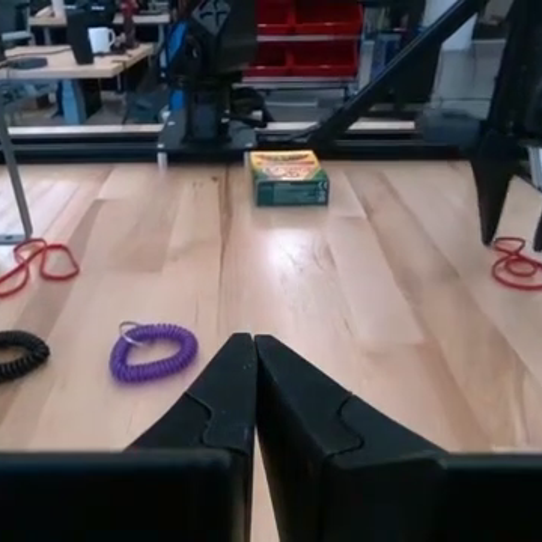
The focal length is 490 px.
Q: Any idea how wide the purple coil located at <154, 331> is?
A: about 52 millimeters
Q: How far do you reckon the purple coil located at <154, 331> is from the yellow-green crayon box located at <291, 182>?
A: about 240 millimeters
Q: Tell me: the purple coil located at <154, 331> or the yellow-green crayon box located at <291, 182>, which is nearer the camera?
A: the purple coil
